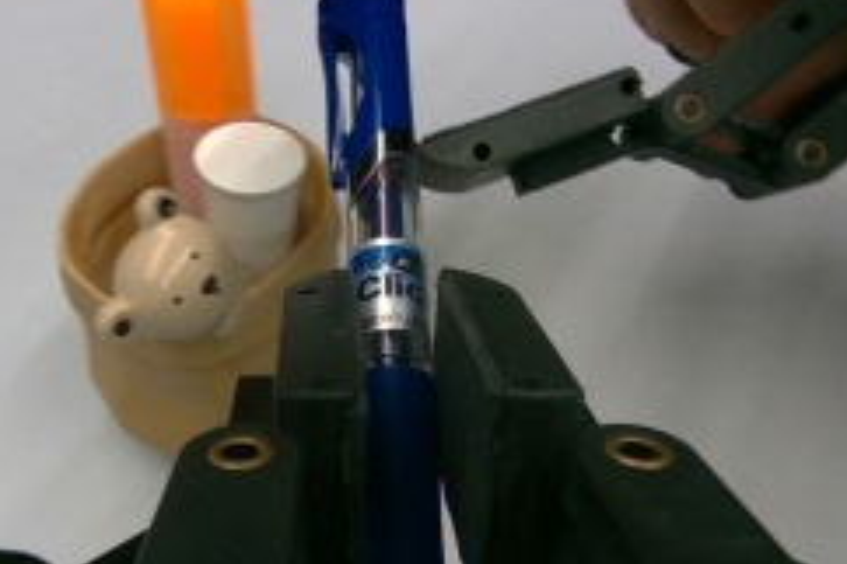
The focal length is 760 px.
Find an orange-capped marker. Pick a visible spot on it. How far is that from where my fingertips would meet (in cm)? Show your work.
Where the fingertips would meet: at (406, 385), depth ≈ 11.2 cm
Orange-capped marker: at (197, 47), depth ≈ 18.8 cm
Ahead = object depth - fingertip depth = 18.8 - 11.2 = 7.6 cm
Right of the fingertips ≈ -4.5 cm
Down from the fingertips ≈ -8.3 cm
Straight-line distance = √(ahead² + right² + down²) = √(7.6² + (-4.5)² + (-8.3)²) = 12.1 cm
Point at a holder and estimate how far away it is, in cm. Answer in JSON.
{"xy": [176, 380], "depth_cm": 20.3}
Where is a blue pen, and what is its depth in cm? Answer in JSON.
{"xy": [386, 282], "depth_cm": 10.0}
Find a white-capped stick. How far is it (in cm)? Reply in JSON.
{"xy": [250, 190], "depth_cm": 17.7}
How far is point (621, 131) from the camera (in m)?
0.139
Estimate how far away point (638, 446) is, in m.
0.073
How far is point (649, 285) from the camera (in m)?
0.280
